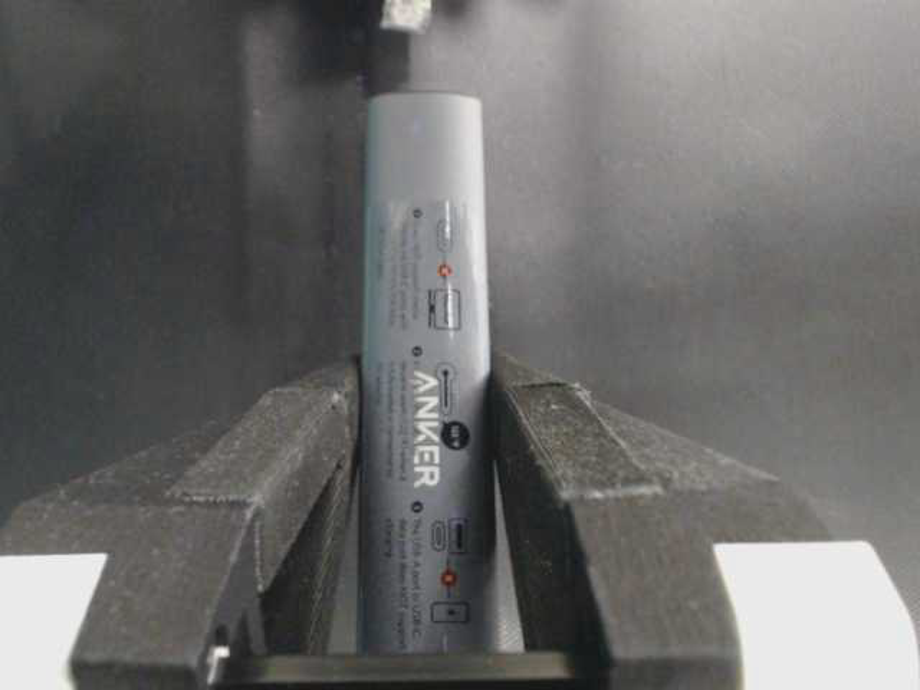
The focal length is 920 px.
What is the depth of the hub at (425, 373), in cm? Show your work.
Real span ~ 2.2 cm
Edge pixels: (361, 373), (489, 373)
Span in the image = 489 - 361 = 128 px
Depth = focal length * real span / span in the image = 920 * 2.2 / 128 = 15.8 cm
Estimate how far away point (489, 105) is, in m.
0.259
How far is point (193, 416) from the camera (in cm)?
22.8
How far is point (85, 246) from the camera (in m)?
0.239
